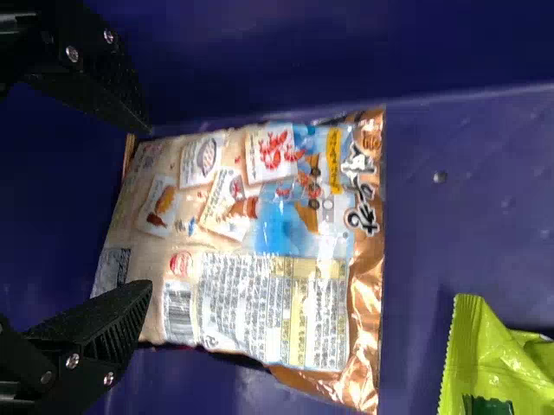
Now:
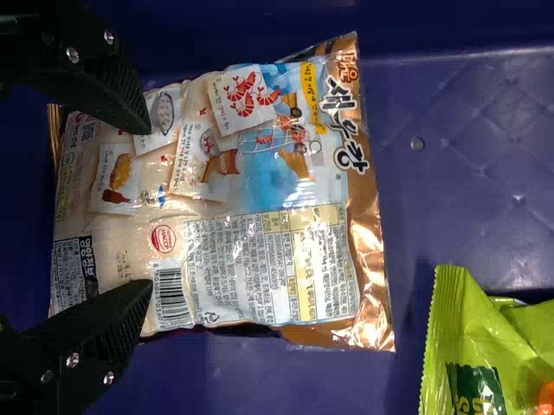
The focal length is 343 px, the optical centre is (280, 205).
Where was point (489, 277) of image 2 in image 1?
[515, 312]
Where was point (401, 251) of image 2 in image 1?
[422, 279]
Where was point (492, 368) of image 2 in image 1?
[507, 402]
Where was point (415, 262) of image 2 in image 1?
[437, 289]
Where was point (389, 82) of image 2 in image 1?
[413, 119]
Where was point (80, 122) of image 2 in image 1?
[145, 152]
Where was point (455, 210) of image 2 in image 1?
[478, 241]
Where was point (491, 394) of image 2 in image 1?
out of view
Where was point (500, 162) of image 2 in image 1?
[526, 195]
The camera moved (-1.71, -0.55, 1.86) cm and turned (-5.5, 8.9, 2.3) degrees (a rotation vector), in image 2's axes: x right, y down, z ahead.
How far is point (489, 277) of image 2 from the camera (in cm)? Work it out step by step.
In image 1: (515, 312)
Lens distortion: small
Without the rotation = (515, 312) rotated by (5.5, -8.9, -2.3) degrees = (443, 262)
Shift in x = 443 - 489 = -46 px
Pixels from centre = 443 - 280 = 163 px
Depth = (focal length * move right - pixels from centre * move ahead) / shift = (343 * (-1.71) - 163 * 1.86) / (-46) = (-586.53 - 303.18) / (-46) = -889.71 / (-46) = 19.3 cm
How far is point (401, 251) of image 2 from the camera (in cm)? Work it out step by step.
In image 1: (422, 279)
Lens distortion: small
Without the rotation = (422, 279) rotated by (5.5, -8.9, -2.3) degrees = (363, 238)
Shift in x = 363 - 401 = -38 px
Pixels from centre = 363 - 280 = 83 px
Depth = (focal length * move right - pixels from centre * move ahead) / shift = (343 * (-1.71) - 83 * 1.86) / (-38) = (-586.53 - 154.38) / (-38) = -740.91 / (-38) = 19.5 cm
